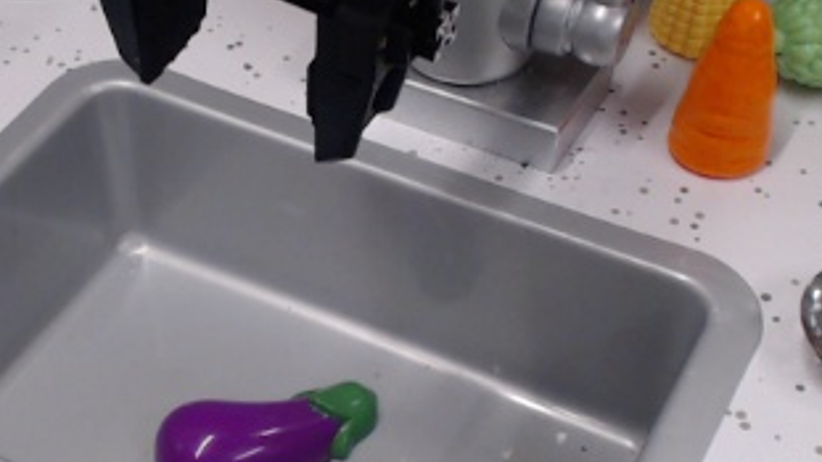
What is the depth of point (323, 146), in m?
0.379
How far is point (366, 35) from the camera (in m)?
0.344
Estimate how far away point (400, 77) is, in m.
0.382
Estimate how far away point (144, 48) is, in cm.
39.4
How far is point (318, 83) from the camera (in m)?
0.363
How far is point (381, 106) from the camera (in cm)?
39.2
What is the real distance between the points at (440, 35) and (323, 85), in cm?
3.0
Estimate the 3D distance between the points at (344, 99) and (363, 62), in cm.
1.4
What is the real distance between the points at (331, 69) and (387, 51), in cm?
1.3
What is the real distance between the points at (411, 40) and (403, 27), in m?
0.004
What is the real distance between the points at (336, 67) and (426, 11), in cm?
2.4
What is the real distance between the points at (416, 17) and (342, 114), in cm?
3.1
